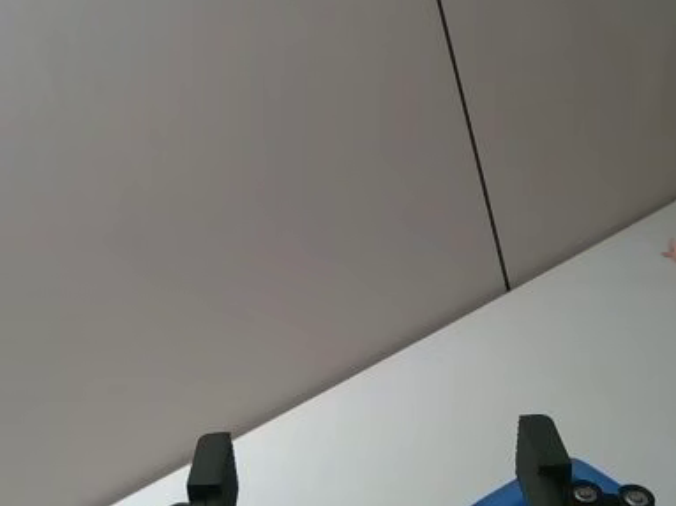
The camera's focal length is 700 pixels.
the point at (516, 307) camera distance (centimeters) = 62.2
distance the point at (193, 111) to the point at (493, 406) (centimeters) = 29.7
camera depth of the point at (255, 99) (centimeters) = 50.7
